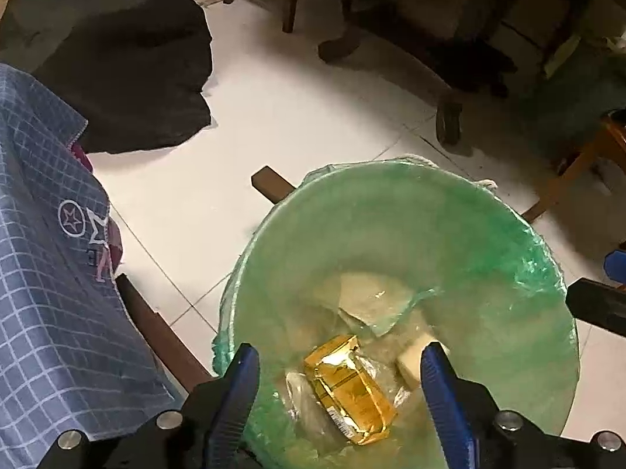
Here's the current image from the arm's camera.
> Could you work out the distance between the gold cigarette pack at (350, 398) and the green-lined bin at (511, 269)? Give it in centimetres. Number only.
16.9
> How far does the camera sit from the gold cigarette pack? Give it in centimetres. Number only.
28.9
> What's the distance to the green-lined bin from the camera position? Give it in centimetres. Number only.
25.6
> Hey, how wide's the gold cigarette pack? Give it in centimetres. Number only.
4.9
